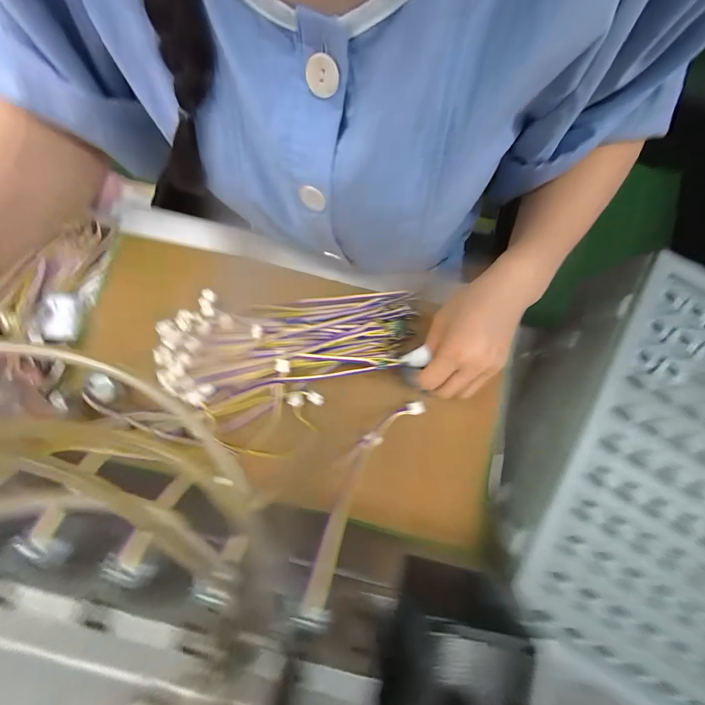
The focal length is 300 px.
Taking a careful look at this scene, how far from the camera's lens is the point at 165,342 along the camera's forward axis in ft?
0.967

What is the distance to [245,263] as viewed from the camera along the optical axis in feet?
1.615

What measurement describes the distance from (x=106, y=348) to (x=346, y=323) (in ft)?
1.039

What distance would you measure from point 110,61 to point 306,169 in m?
0.166

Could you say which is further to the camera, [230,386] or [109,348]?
[109,348]

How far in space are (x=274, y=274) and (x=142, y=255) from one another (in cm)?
18.1

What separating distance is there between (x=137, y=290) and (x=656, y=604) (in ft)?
2.180

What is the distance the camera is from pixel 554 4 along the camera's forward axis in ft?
0.406

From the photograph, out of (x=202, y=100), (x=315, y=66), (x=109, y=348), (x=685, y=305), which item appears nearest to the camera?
(x=315, y=66)

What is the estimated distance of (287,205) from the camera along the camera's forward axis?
0.748ft

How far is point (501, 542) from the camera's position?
10.95 inches

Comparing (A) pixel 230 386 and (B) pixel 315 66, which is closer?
(B) pixel 315 66

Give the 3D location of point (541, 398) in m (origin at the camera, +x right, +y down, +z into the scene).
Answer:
(0.229, 0.056, 0.368)

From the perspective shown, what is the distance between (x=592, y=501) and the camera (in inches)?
11.14

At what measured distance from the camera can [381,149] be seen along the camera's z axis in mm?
172

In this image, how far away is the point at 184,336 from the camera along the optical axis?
299mm

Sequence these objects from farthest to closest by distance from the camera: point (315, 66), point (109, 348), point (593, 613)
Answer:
point (109, 348) > point (593, 613) > point (315, 66)

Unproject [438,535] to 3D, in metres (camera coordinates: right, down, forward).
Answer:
(0.084, 0.179, 0.298)

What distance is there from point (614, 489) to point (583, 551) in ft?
0.212

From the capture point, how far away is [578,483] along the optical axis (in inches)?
11.13

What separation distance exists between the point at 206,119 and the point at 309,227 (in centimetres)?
9.0

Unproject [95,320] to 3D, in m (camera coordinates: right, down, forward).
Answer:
(-0.325, -0.041, 0.386)
